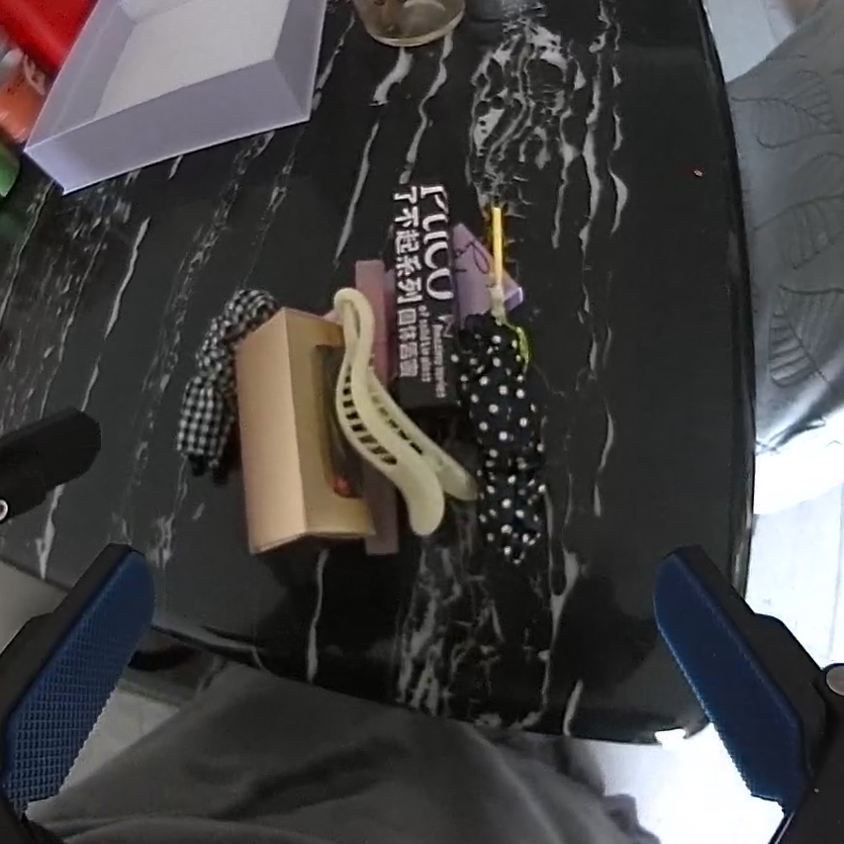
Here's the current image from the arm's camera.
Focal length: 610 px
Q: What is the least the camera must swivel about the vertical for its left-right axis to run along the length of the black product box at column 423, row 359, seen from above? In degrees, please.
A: About 89°
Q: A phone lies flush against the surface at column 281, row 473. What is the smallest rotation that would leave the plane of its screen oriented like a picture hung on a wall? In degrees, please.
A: About 62°
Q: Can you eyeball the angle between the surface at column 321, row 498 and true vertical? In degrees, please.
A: About 34°
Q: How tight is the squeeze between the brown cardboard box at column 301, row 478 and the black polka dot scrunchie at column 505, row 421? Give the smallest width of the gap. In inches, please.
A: About 1.7 inches
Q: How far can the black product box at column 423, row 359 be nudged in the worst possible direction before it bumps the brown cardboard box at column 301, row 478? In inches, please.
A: About 0.9 inches
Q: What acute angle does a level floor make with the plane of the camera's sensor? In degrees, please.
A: About 21°
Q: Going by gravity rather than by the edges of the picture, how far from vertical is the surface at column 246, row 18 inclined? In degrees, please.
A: About 89°
